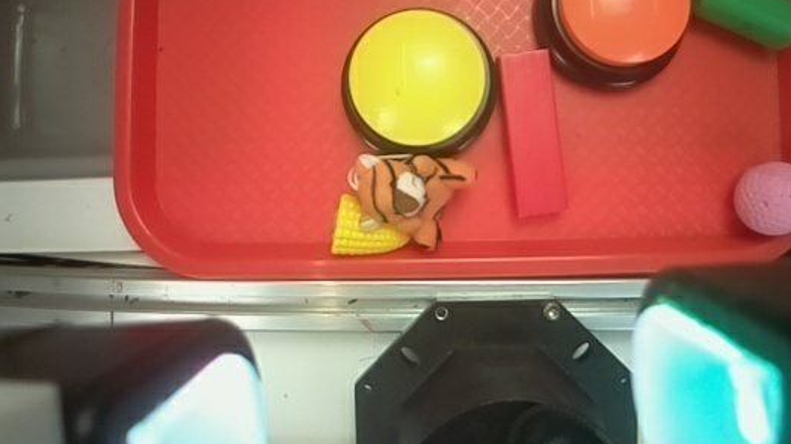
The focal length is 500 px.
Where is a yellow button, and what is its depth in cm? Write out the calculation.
Pixel: (417, 77)
Edges: (343, 83), (495, 83)
Span in the image = 495 - 343 = 152 px
Real span ≈ 8.0 cm
Distance from the camera = focal length × real span / span in the image = 500 × 8.0 / 152 = 26.3 cm
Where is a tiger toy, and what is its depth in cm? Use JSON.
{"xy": [411, 194], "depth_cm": 25.2}
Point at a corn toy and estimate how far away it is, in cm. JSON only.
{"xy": [358, 231], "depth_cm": 26.2}
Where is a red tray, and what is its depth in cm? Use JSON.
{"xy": [266, 178], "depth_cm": 28.2}
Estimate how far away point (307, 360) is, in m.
0.273
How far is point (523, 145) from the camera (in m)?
0.276
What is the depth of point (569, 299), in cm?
27.5
